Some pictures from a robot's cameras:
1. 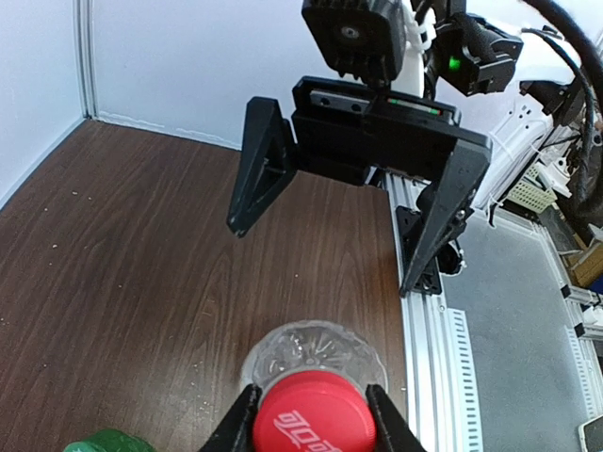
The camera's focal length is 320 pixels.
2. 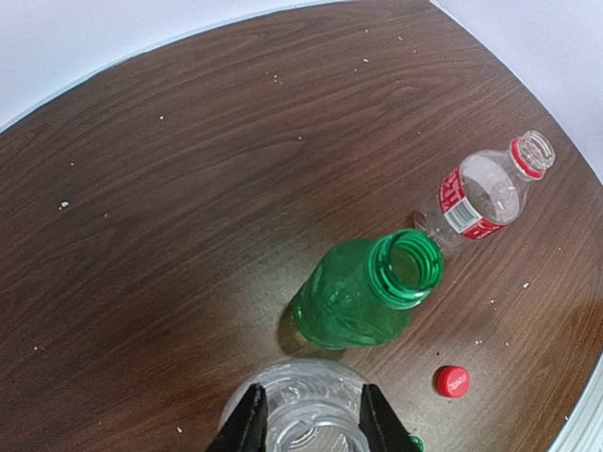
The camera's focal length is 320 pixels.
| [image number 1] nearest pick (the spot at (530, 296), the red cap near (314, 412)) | the red cap near (314, 412) |
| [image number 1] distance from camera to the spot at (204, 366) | 34 centimeters |
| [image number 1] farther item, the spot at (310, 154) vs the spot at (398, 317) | the spot at (398, 317) |
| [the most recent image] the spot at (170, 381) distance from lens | 22 centimeters |
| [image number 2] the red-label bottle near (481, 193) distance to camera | 20 centimeters |
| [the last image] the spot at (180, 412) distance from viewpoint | 21 centimeters |
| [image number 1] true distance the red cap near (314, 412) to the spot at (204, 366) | 32 centimeters |
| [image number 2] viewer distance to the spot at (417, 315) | 27 centimeters |
